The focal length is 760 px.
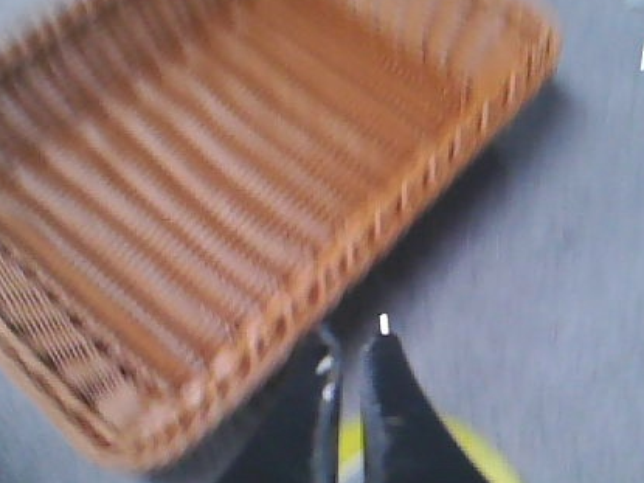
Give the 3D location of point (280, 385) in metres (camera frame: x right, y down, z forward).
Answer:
(-0.022, 0.074, 0.401)

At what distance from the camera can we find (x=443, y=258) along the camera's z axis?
0.44 m

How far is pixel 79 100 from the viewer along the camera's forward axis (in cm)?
46.9

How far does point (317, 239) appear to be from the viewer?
431 mm

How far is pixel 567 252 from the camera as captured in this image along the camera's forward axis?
44.3 centimetres

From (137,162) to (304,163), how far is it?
101 millimetres

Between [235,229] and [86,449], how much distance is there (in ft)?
0.50

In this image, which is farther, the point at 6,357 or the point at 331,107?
the point at 331,107

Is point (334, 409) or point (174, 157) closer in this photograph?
point (334, 409)

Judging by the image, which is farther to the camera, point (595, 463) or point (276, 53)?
point (276, 53)

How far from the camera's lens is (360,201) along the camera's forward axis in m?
0.45

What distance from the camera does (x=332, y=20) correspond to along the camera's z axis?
519 millimetres

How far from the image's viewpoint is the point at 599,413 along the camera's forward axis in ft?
1.29

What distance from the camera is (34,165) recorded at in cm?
45.9

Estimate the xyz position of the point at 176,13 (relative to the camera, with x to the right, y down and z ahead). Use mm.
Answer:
(-96, -150, 492)

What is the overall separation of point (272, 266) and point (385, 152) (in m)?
0.10

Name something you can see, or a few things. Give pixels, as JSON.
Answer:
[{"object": "tape", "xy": [500, 479]}]

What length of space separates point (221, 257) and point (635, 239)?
242 mm
